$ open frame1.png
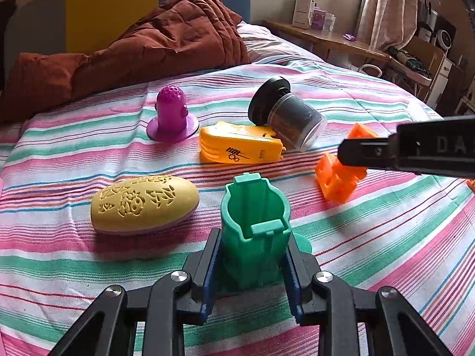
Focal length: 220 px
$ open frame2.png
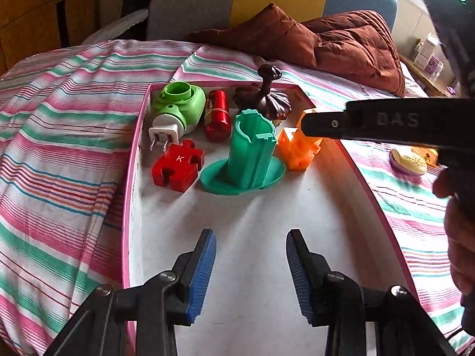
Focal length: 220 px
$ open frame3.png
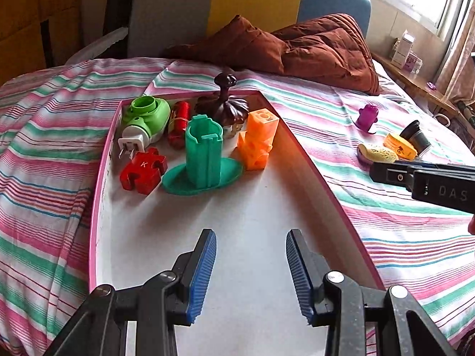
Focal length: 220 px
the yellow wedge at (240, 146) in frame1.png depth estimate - 17.6 centimeters
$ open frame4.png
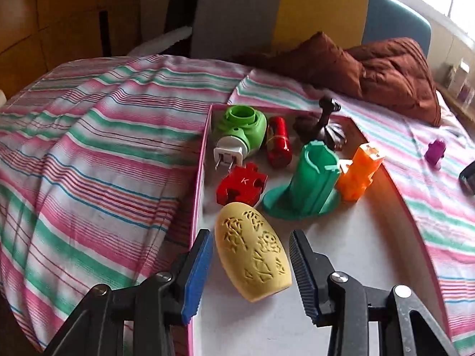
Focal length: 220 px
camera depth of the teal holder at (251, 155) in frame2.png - 15.1 centimeters
